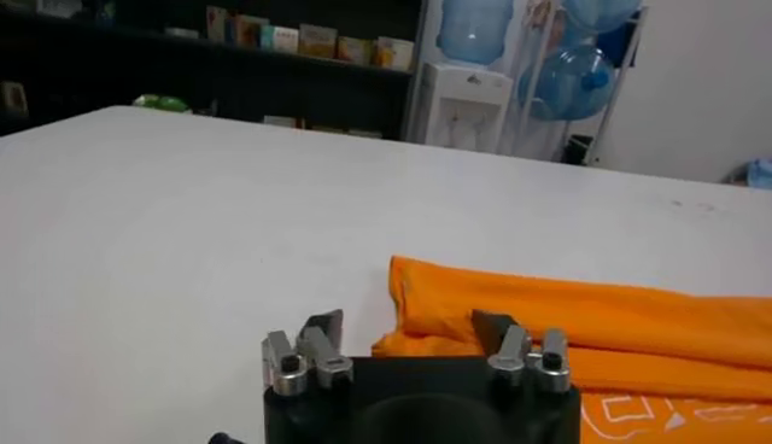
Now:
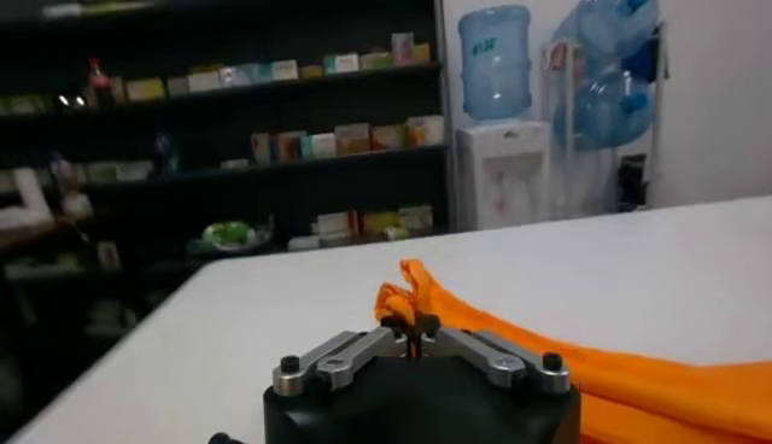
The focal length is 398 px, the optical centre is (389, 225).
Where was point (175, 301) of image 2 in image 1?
[65, 126]
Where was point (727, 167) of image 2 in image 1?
[656, 170]
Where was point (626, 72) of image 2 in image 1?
[598, 50]
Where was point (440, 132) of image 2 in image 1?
[408, 59]
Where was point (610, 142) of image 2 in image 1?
[566, 115]
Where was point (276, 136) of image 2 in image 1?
[235, 17]
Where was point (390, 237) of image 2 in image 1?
hidden
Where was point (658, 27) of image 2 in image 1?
[639, 11]
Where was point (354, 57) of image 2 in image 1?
out of view
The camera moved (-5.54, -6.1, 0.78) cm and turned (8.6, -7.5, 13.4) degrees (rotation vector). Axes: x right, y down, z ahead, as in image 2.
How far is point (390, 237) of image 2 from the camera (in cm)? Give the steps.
Same point in image 1: hidden, so can't triangulate
Estimated depth: about 169.0 cm
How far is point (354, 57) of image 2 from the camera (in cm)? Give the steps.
Same point in image 1: out of view, so can't triangulate
Estimated depth: about 160.7 cm
